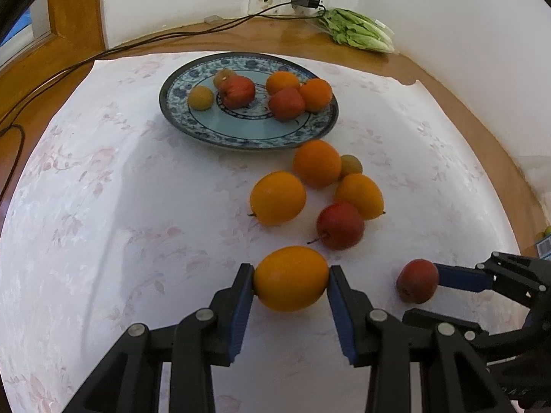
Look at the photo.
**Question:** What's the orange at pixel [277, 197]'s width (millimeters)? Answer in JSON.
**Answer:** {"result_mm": 36}

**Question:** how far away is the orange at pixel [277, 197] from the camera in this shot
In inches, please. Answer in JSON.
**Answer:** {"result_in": 5.4}

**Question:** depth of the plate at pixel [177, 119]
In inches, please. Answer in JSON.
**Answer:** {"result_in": 6.6}

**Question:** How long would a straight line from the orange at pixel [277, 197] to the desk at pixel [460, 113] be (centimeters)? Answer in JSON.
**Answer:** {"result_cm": 56.5}

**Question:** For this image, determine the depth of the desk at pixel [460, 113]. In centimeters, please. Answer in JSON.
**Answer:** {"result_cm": 42.2}

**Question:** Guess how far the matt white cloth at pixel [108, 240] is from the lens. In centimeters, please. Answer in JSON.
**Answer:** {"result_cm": 12.1}

